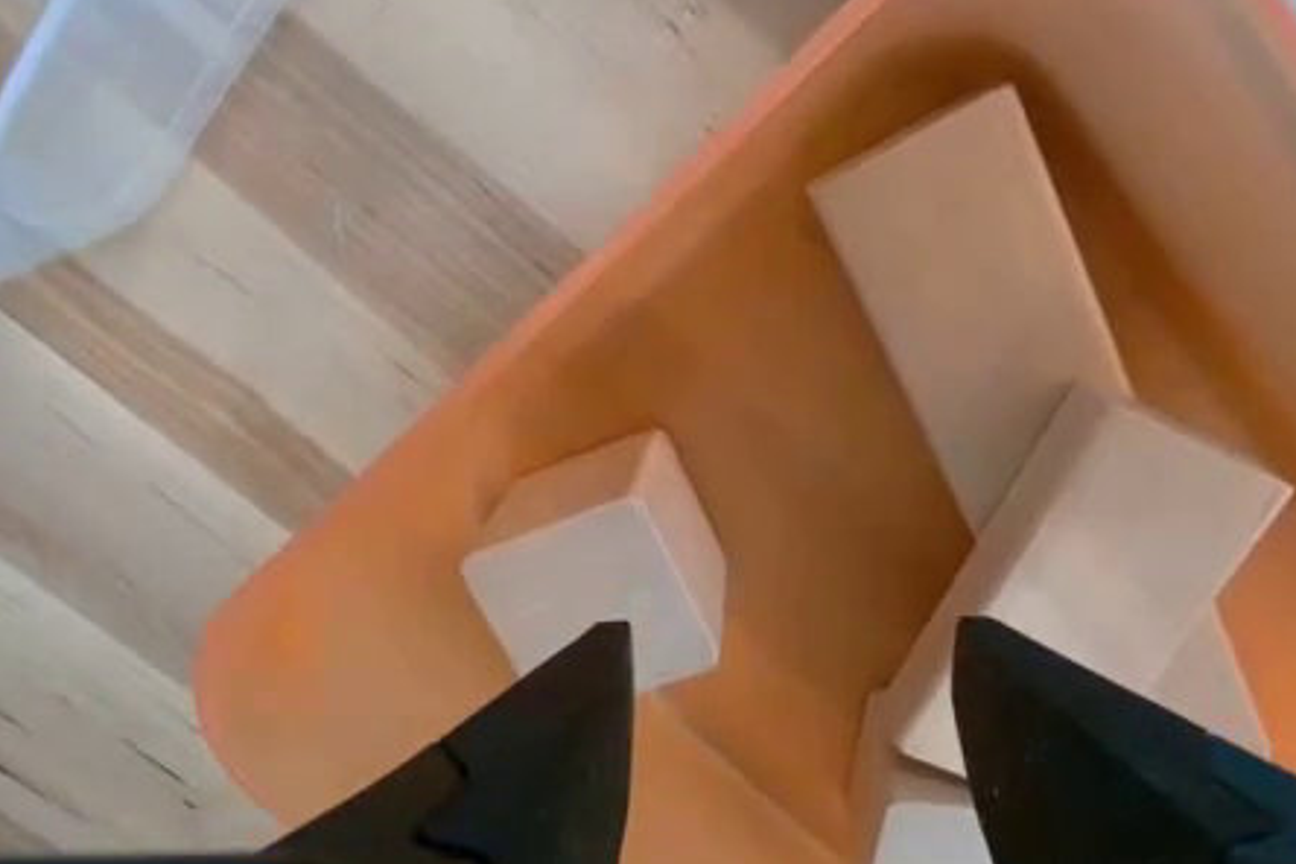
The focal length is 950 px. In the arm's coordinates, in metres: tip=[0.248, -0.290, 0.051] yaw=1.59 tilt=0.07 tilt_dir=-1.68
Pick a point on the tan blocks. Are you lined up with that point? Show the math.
Tan blocks: at (1002, 526)
Going straight down, the gripper lands at: (801, 487)
Error right in the image ~ 0.029 m
Error up in the image ~ 0.003 m
Image right, in the arm's axes = (cos(yaw), sin(yaw)) = (cos(1.59), sin(1.59)) = (-0.019, 1.000)
Image up, in the arm's axes = (-sin(yaw), cos(yaw)) = (-1.000, -0.019)
Move = error right * image right + error up * image up = 0.029 * (-0.019, 1.000) + 0.003 * (-1.000, -0.019) = (-0.004, 0.029) m
Target = tip + move = (0.248, -0.290) + (-0.004, 0.029) = (0.244, -0.261) m
Length of the move = sqrt((-0.004)**2 + 0.029**2) = 0.029 m
Lined up (within 0.02 m)? 0.029 >= 0.02, so no
